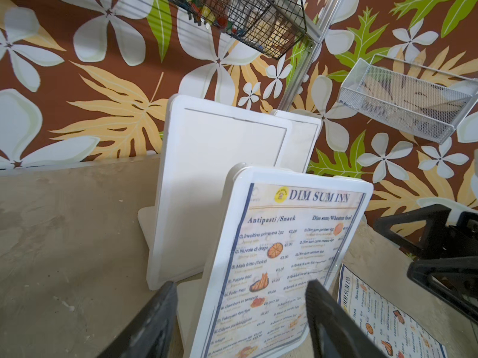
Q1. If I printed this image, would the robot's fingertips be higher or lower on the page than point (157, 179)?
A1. In the image, the robot's fingertips appear lower than point (157, 179).

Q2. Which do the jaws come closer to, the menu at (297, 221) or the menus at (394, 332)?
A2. Among the menu at (297, 221) and the menus at (394, 332), the end effector's fingertips are closer to the menu.

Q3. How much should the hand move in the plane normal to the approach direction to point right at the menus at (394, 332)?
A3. The alignment correction needed for the menus at (394, 332) in the gripper frame is 10.2 inches right and 11.6 inches down.

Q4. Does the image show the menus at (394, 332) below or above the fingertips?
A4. The menus at (394, 332) appears below the fingertips in the image.

